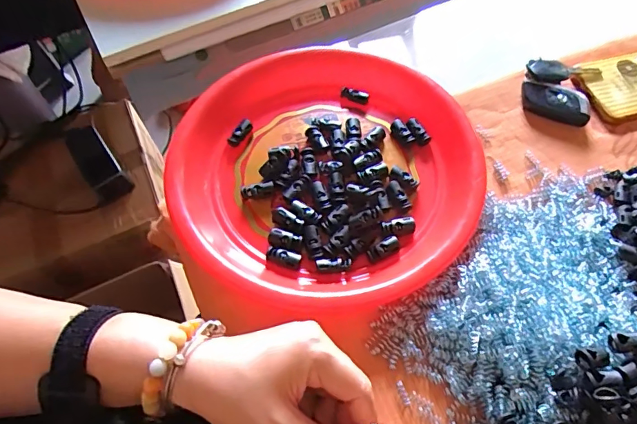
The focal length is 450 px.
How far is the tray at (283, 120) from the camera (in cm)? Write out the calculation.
Opposite edges: (165, 178), (486, 178)
Physical size ~ 27.2 cm
Apparent size = 486 - 165 = 321 px
Depth = focal length * physical size / apparent size = 450 * 27.2 / 321 = 38.1 cm
